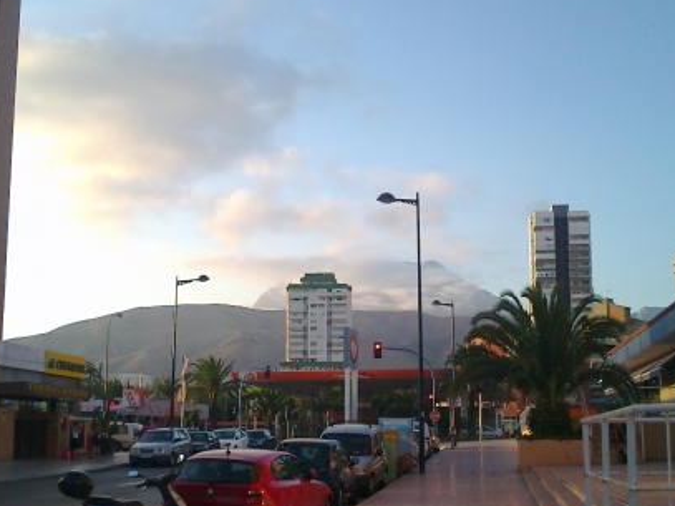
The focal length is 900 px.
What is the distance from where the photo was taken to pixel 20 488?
24496 mm

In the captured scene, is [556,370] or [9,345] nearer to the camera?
[556,370]

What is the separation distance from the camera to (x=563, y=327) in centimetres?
2762

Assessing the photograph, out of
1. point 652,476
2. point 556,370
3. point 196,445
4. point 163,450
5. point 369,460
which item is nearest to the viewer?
point 652,476

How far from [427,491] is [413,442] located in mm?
14818

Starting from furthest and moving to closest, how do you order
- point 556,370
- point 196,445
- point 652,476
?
1. point 196,445
2. point 556,370
3. point 652,476

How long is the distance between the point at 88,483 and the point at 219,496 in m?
2.08

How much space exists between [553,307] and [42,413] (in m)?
26.3

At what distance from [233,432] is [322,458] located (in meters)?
29.8

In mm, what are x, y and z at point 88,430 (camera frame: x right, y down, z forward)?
(-13526, 9654, 48650)

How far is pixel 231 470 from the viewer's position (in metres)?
12.6

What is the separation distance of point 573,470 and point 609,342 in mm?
8061

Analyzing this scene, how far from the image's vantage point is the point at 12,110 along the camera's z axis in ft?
157

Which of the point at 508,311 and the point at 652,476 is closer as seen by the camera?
the point at 652,476

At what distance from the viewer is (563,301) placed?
29.0 m

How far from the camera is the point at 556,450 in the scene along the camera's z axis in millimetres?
27355

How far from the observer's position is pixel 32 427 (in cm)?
4211

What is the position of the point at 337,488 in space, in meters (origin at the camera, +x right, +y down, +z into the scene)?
(0.00, 4.80, 18.22)

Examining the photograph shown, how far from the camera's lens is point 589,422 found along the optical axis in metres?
8.10

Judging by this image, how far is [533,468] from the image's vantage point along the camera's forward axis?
1042 inches

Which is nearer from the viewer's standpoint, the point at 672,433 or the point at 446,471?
the point at 672,433

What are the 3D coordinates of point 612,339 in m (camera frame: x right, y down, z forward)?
(8.72, 2.74, 28.58)

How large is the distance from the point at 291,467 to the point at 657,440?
7313 mm
